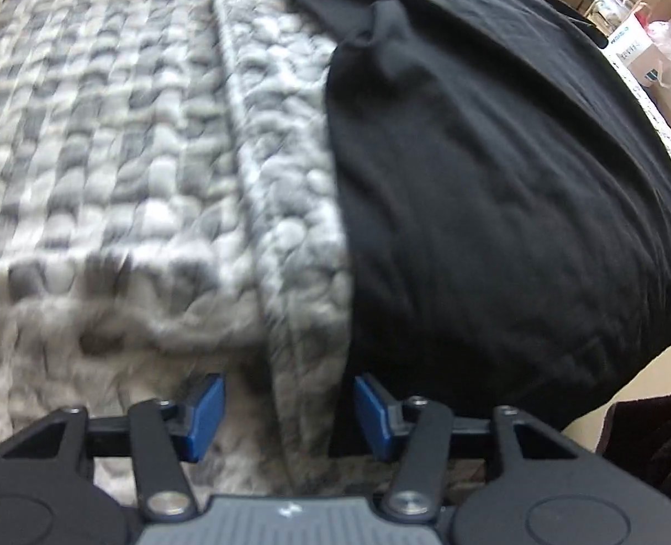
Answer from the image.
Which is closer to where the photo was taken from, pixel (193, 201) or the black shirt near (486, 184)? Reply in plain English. In this photo, of pixel (193, 201) and the black shirt near (486, 184), the one closer to the camera is pixel (193, 201).
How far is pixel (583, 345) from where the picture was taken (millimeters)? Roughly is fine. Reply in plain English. Along the camera's viewing axis, pixel (583, 345) is 209 millimeters out.
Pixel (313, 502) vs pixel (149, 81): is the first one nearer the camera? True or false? True
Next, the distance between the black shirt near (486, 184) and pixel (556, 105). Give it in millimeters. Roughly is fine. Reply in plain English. Pixel (556, 105) lies at a distance from the black shirt near (486, 184) of about 142 millimeters.
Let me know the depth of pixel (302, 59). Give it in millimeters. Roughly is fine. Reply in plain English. The range from the camera to pixel (302, 59) is 214 millimeters.
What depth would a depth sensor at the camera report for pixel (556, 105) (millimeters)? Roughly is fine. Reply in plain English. The distance between the camera and pixel (556, 105) comes out to 271 millimeters.
